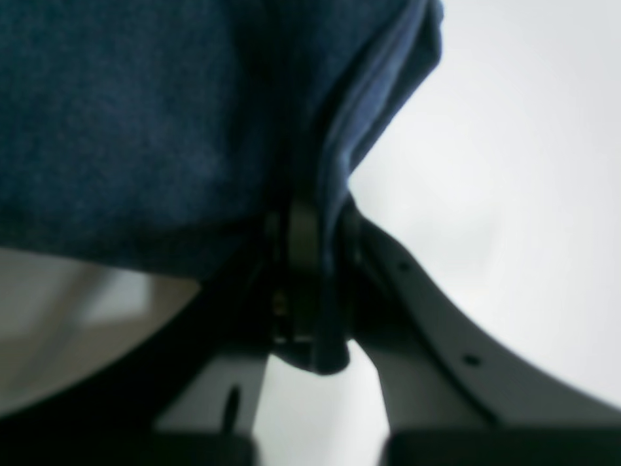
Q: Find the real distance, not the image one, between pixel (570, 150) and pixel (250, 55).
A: approx. 0.175 meters
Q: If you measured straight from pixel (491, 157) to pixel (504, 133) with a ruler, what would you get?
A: approx. 0.015 meters
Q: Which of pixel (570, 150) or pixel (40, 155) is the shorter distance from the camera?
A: pixel (40, 155)
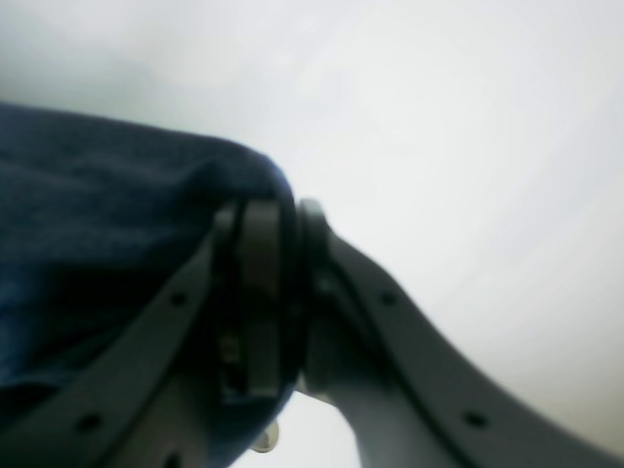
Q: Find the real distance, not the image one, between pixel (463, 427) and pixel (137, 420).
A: approx. 0.041 meters
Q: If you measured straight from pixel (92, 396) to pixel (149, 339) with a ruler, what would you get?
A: approx. 0.014 meters
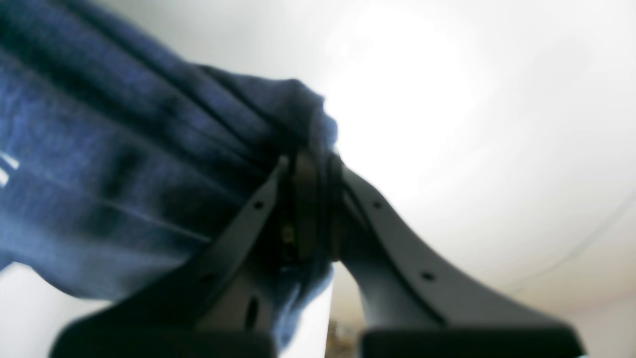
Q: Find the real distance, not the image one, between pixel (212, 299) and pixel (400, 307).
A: approx. 0.040 meters
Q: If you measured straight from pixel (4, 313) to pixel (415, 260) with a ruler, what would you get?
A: approx. 0.526 meters
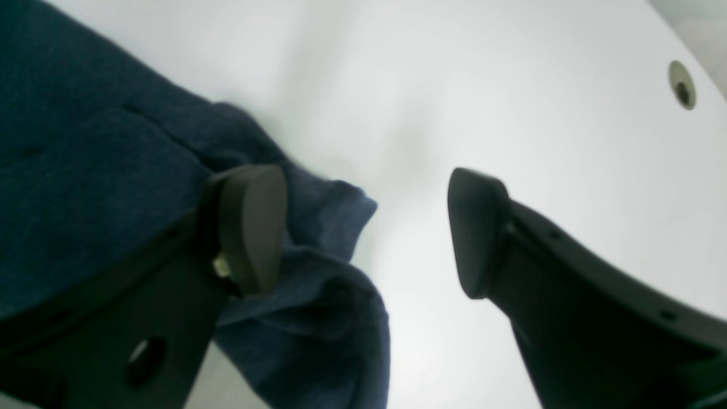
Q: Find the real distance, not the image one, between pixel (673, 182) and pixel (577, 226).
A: approx. 0.182 meters
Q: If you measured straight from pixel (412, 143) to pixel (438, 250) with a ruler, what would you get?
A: approx. 0.084 meters
